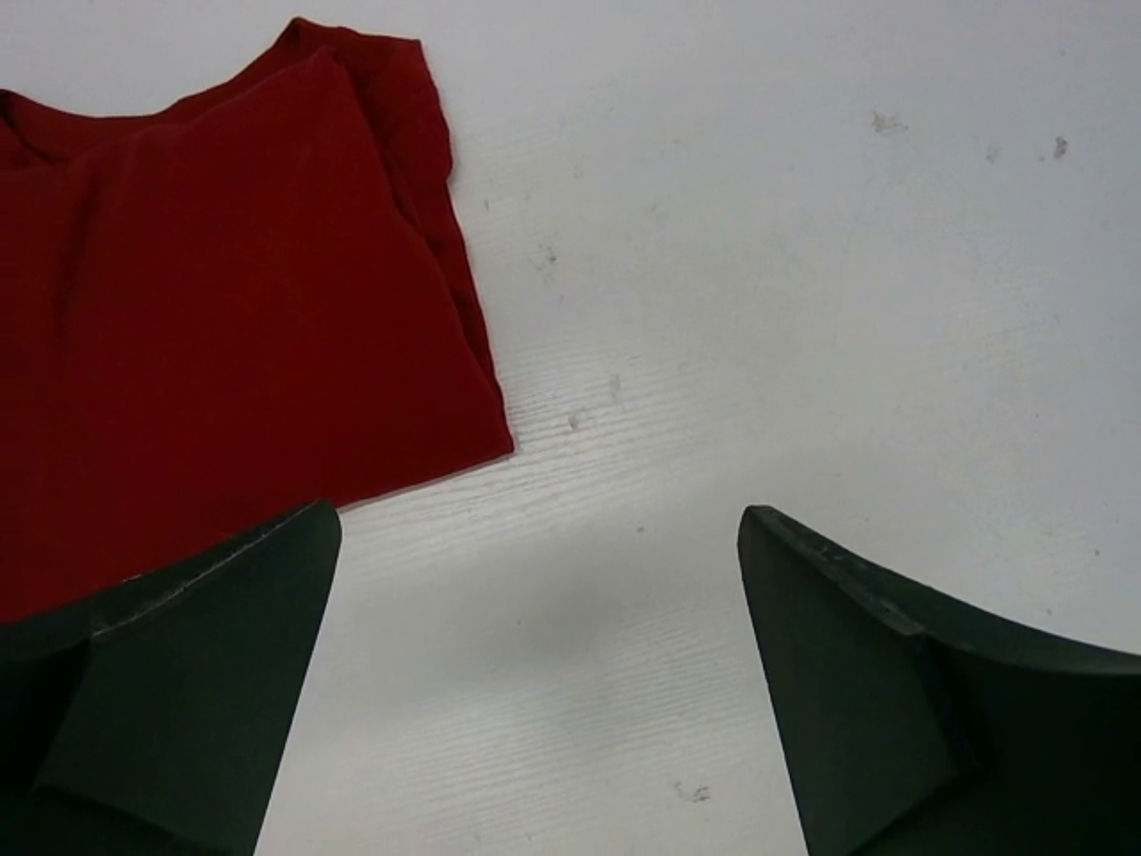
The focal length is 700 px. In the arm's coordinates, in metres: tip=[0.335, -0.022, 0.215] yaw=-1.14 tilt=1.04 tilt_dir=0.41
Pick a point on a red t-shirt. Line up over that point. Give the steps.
Red t-shirt: at (243, 337)
Going straight down, the gripper lands at: (542, 534)
Error right in the image ≈ -0.136 m
Error up in the image ≈ 0.087 m
Image right, in the arm's axes = (cos(yaw), sin(yaw)) = (cos(-1.14), sin(-1.14)) = (0.418, -0.909)
Image up, in the arm's axes = (-sin(yaw), cos(yaw)) = (0.909, 0.418)
Move = error right × image right + error up × image up = -0.136 × (0.418, -0.909) + 0.087 × (0.909, 0.418) = (0.022, 0.160) m
Goal = tip + move = (0.335, -0.022) + (0.022, 0.160) = (0.357, 0.138) m
Distance to move = √(0.022² + 0.160²) = 0.162 m
Lined up before moving (within 0.02 m)? 0.162 ≥ 0.02, so no
